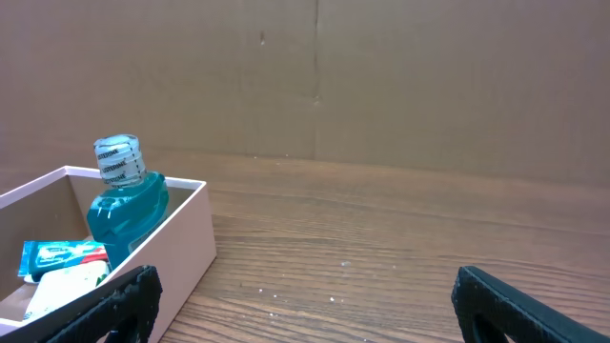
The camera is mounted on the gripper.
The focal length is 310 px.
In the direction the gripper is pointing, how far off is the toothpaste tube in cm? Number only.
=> 16.9
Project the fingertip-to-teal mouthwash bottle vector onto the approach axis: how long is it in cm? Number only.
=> 13.2
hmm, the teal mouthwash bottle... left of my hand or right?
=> left
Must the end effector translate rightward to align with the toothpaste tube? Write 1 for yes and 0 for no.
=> 0
